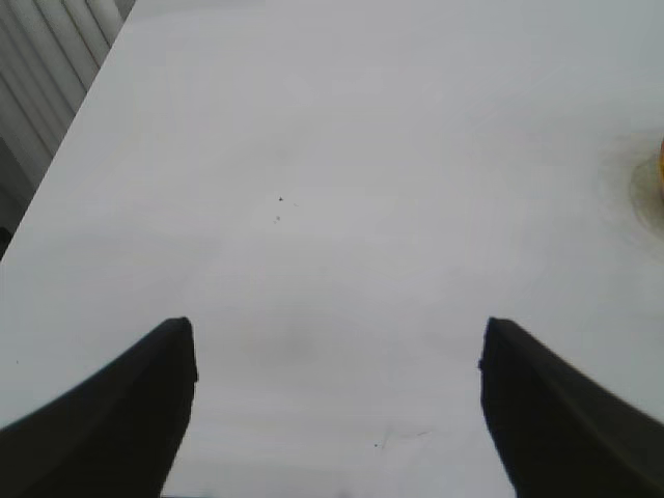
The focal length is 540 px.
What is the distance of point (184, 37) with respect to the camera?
549 millimetres

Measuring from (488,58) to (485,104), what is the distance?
0.224ft

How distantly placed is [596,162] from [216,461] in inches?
14.50

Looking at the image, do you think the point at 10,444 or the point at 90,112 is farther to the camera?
the point at 90,112

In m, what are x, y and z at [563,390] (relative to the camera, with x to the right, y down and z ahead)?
(0.037, 0.026, 0.089)

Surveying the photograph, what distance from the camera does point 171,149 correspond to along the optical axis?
1.491ft

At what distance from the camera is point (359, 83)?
19.92 inches

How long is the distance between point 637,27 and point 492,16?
0.486ft

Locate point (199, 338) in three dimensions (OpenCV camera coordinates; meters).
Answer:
(-0.092, 0.068, 0.354)

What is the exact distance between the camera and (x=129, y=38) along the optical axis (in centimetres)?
55.1

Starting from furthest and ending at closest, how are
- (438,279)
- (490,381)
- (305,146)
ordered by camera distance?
(305,146)
(438,279)
(490,381)

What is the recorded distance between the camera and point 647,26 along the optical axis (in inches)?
22.01

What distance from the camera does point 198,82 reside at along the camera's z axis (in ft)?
1.666

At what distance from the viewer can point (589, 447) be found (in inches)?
2.99

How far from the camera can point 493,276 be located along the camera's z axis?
0.382 m

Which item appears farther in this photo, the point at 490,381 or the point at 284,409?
the point at 284,409

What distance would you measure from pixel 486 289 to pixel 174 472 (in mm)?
229

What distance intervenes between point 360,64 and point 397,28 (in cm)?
7.2

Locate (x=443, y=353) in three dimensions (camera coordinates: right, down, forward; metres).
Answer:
(0.068, 0.077, 0.348)

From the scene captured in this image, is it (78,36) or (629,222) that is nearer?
(629,222)

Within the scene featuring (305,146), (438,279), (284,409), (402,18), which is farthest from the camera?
(402,18)

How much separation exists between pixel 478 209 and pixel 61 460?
14.99 inches

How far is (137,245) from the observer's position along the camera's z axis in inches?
15.65
